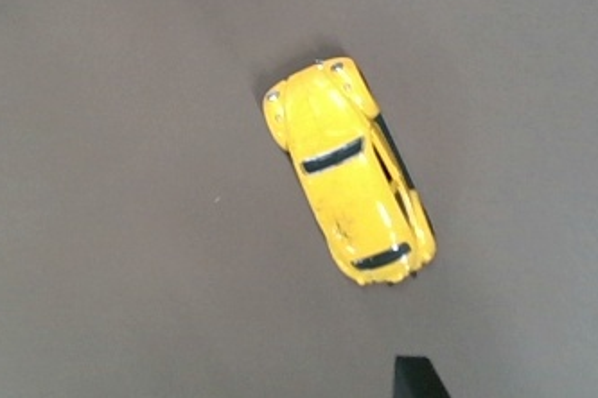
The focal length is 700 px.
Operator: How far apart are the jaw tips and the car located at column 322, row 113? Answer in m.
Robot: 0.15 m.
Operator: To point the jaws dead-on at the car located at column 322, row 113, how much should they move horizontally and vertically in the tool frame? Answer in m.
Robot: Right 0.05 m and up 0.05 m.
